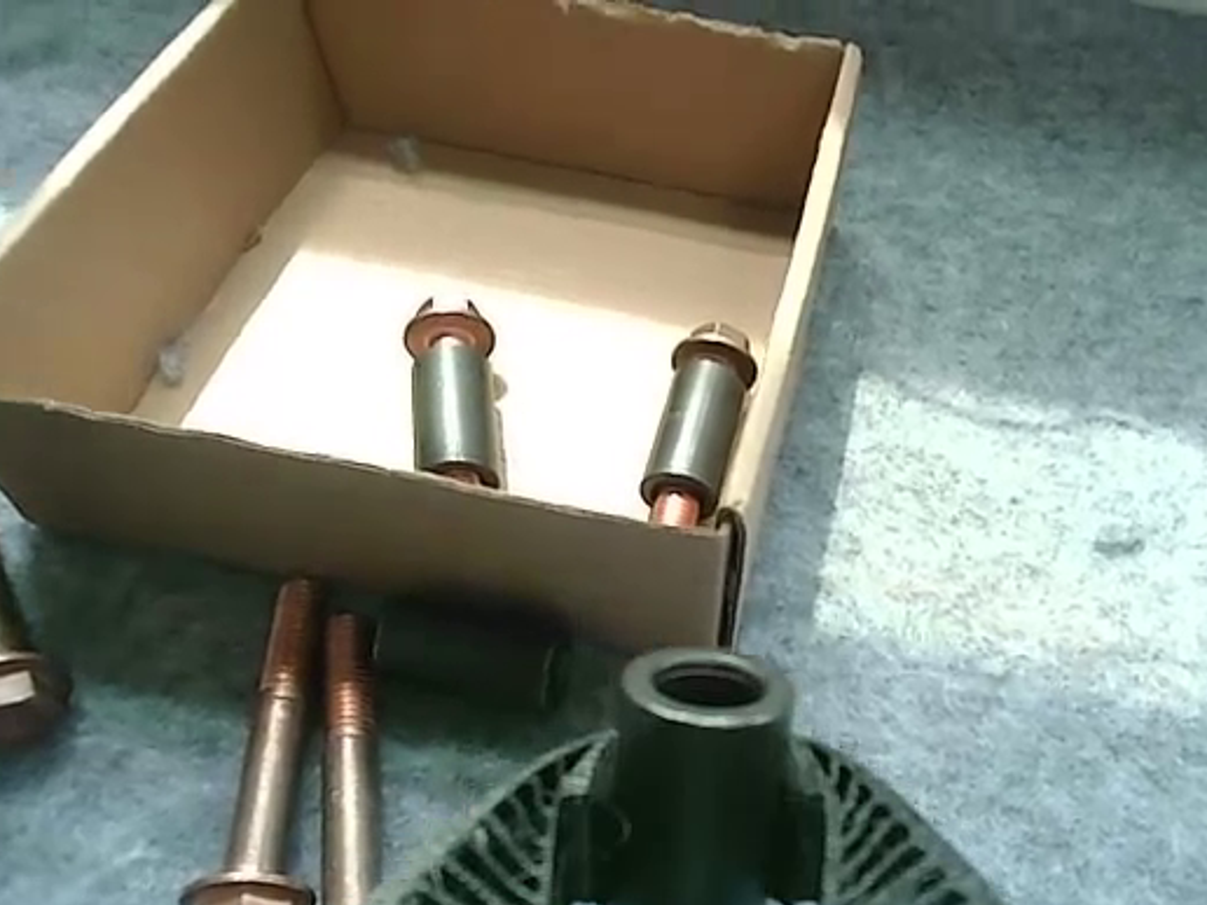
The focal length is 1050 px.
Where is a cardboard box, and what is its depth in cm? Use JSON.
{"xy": [621, 185], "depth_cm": 30.4}
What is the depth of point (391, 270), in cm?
27.5
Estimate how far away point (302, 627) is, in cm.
20.9
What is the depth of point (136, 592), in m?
0.218
